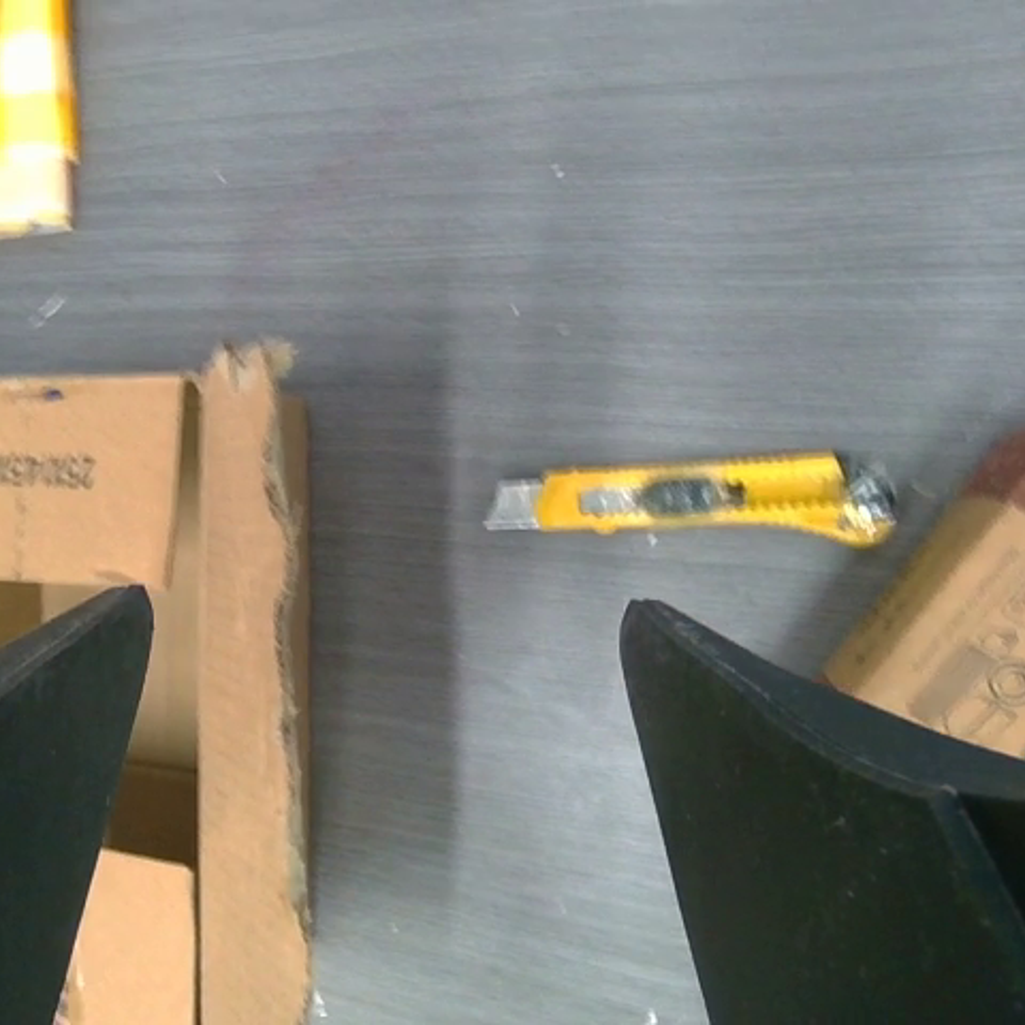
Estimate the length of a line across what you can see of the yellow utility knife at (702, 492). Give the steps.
Real size ≈ 14.4 cm
Edges: (500, 483), (892, 501)
Apparent size = √((892 − 500)² + (501 − 483)²) = 392 px
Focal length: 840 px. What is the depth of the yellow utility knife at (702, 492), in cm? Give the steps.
Distance from the camera = focal length × real size / apparent size = 840 × 14.4 / 392 = 30.9 cm
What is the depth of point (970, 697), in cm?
25.1
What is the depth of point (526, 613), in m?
0.34
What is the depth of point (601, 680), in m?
0.34
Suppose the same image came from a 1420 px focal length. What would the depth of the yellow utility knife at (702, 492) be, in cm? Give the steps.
Distance from the camera = focal length × real size / apparent size = 1420 × 14.4 / 392 = 52.2 cm
